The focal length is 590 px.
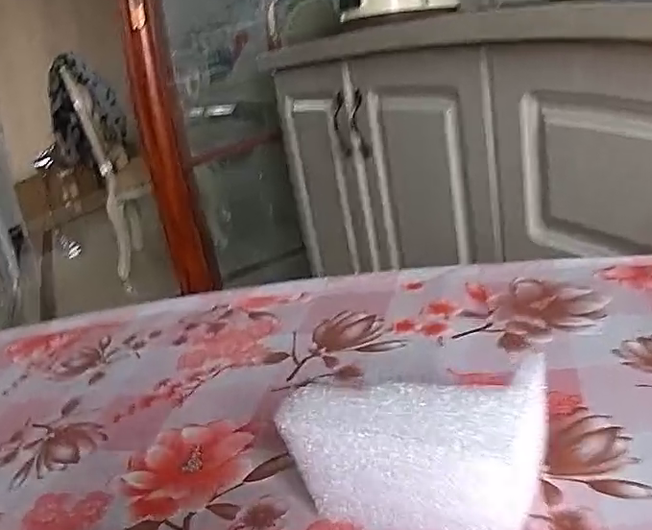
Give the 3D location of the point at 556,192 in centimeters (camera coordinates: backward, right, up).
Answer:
(-69.3, 27.8, 9.7)

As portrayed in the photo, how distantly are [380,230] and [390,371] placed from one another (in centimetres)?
84.1

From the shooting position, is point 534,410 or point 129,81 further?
point 129,81

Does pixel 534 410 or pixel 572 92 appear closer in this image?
pixel 534 410

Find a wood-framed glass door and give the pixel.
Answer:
(217, 57)

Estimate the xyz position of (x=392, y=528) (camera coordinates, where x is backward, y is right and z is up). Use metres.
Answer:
(-0.213, 0.023, -0.101)

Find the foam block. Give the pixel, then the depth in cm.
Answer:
[421,452], 17.8 cm

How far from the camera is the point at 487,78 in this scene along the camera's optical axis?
0.737 metres

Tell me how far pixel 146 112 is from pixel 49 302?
5.708 ft

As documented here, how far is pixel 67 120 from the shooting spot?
2.560 m

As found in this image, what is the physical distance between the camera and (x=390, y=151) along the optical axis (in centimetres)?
102.1

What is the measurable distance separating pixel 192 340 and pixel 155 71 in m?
1.143

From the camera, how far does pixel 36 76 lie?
16.239 feet

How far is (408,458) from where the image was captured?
0.182m

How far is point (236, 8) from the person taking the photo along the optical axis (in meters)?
1.495

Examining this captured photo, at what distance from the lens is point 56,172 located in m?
5.064

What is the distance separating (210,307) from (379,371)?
191mm

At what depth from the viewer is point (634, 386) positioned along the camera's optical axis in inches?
10.19

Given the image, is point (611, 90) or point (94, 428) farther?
point (611, 90)
